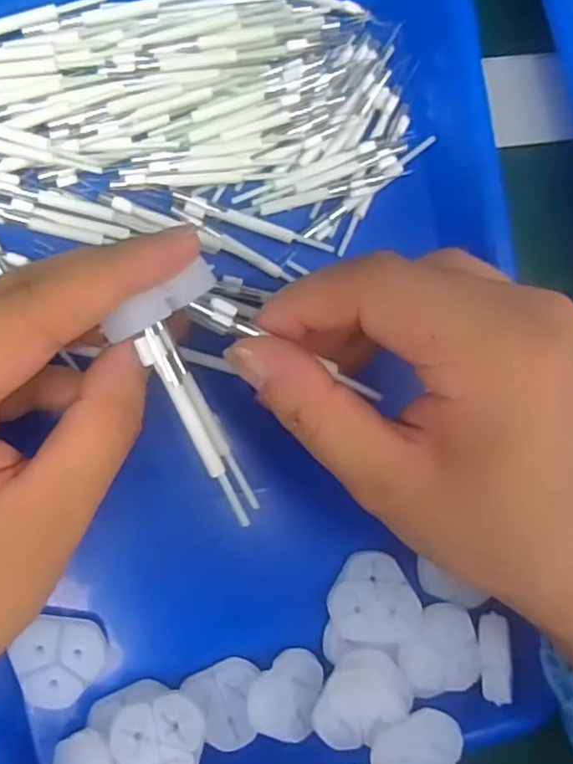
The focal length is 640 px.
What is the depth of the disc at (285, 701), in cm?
26.7
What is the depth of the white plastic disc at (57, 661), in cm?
25.3
